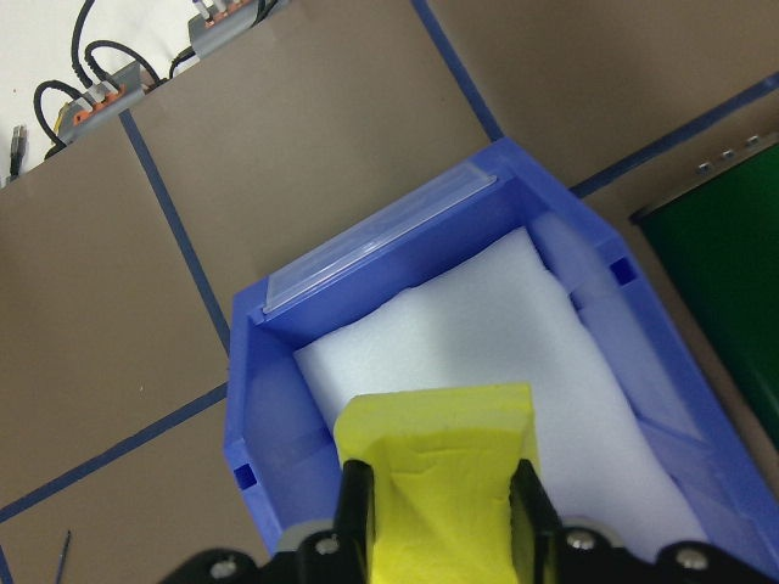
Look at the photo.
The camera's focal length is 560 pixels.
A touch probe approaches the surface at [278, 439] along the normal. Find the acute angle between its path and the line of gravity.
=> 89°.
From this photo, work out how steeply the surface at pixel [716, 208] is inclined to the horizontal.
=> 3°.
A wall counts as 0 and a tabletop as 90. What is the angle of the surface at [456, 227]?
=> 26°.
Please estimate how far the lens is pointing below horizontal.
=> 77°.
